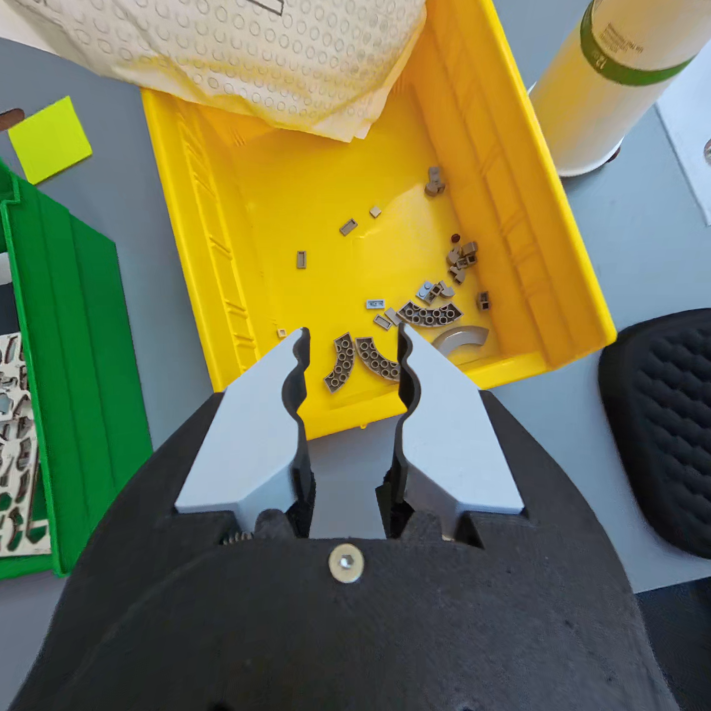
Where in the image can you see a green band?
(616, 76)

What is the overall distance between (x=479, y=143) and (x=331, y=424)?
0.734 ft

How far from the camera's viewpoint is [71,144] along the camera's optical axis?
31.3 cm

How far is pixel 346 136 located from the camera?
0.263 meters

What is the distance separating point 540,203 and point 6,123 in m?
0.533

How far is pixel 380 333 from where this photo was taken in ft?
0.861

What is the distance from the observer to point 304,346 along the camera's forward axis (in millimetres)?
124

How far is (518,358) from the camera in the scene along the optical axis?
0.207m

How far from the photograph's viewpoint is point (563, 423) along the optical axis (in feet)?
0.817

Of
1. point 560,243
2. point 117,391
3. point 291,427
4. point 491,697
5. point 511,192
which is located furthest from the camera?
point 117,391

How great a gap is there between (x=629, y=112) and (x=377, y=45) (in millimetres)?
172

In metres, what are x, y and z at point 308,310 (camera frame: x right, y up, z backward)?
(-0.043, 0.040, -0.269)

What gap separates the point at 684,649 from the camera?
0.876 ft

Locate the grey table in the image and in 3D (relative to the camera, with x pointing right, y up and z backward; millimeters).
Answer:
[126, 192], at (-234, 167, -305)

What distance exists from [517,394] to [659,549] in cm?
15.9

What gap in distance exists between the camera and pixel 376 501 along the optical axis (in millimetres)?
259

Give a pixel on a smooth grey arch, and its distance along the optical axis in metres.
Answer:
(462, 339), 0.248 metres

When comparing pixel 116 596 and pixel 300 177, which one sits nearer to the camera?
pixel 116 596

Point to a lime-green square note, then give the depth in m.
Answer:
[50, 140], 0.316 m

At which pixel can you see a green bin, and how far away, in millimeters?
[76,365], 222 millimeters

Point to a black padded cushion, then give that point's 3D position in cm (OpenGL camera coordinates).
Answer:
(661, 423), at (23.2, -5.1, -22.5)

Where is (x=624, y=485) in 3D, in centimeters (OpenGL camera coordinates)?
(21.8, -10.5, -24.2)

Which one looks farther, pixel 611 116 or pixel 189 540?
pixel 611 116
